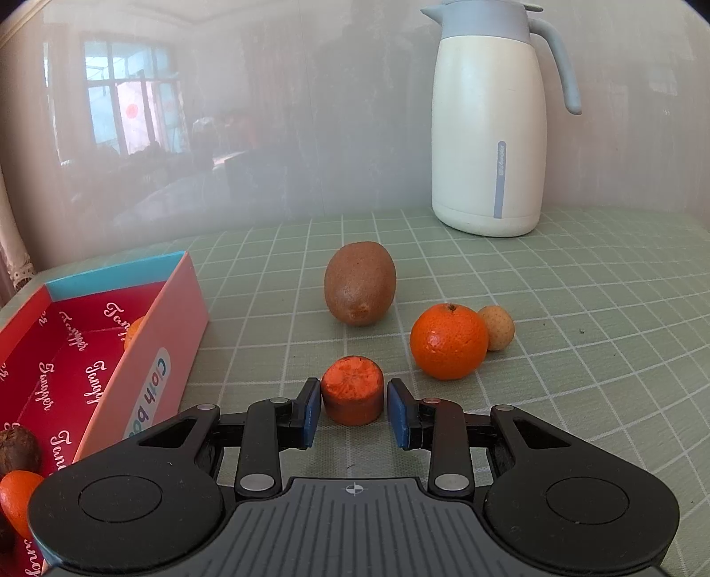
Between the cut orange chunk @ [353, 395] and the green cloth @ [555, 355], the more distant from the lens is the green cloth.
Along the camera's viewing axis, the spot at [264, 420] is 0.09 metres out.
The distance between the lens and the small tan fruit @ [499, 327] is 0.17 metres.
